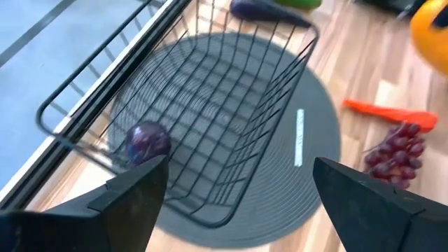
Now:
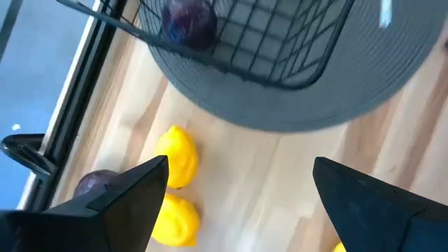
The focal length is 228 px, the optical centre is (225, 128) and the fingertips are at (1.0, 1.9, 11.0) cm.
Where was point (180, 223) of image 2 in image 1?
out of view
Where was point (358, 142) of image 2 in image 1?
out of view
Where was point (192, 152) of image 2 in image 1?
out of view
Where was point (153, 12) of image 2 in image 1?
[121, 128]
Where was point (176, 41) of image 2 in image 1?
[133, 159]
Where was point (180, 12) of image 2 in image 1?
[140, 139]
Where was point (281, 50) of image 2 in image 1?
[220, 175]
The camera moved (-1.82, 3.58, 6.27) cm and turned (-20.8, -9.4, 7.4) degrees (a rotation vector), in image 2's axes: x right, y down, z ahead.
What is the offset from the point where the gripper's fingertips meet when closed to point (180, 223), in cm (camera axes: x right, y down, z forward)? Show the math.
In image 1: out of view, so can't triangulate
Depth by eye ≈ 24.5 cm
Right of the camera ≈ -4.8 cm
Down from the camera ≈ 10.4 cm
Offset = (right, down, depth) - fingertips = (-4.8, 10.4, 24.5) - (1.0, 1.9, 11.0) = (-5.8, 8.5, 13.5) cm
Between the fingers? no
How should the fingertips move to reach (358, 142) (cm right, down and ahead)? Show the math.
In image 1: out of view, so can't triangulate
Depth by eye ≈ 26.0 cm
Right of the camera ≈ 15.4 cm
Down from the camera ≈ 1.7 cm
Offset = (right, down, depth) - fingertips = (15.4, 1.7, 26.0) - (1.0, 1.9, 11.0) = (14.4, -0.2, 15.0) cm
Between the fingers? no
